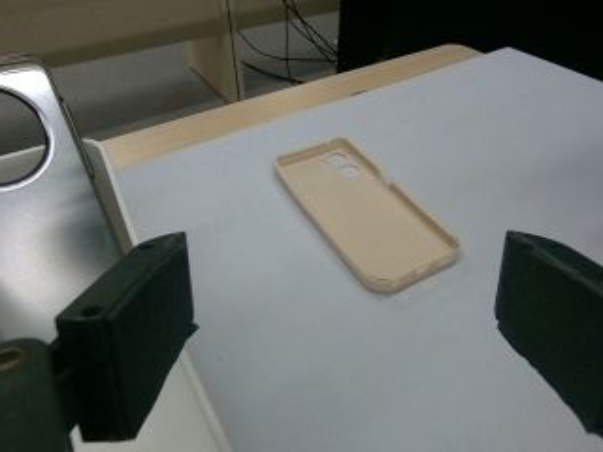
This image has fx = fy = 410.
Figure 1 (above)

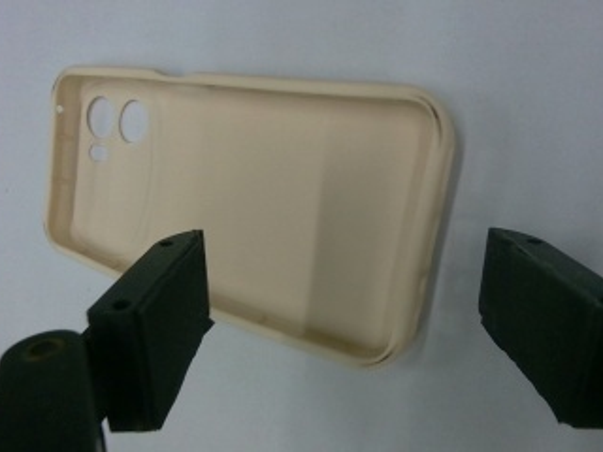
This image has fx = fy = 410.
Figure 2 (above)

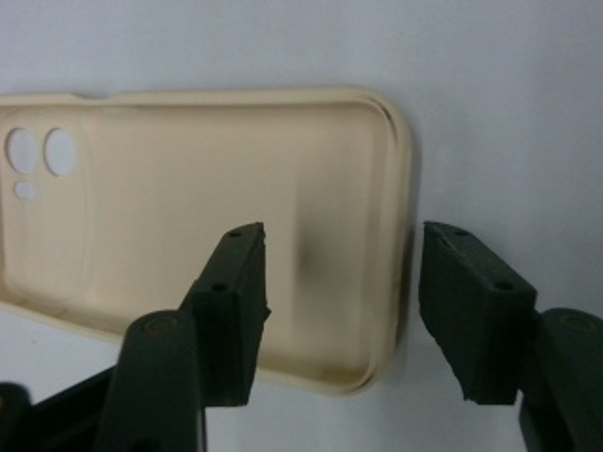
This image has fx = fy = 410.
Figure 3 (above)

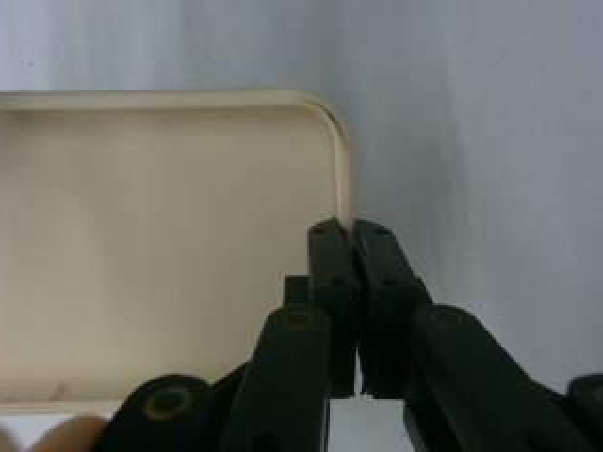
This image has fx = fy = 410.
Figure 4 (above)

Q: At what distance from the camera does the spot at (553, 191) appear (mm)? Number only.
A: 128
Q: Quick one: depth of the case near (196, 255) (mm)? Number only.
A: 133
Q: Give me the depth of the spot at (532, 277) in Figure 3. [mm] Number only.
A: 97
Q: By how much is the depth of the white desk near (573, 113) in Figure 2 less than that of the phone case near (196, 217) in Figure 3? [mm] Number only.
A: 34
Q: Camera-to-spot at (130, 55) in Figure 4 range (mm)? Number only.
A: 217
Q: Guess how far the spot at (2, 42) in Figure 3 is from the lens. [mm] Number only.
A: 159
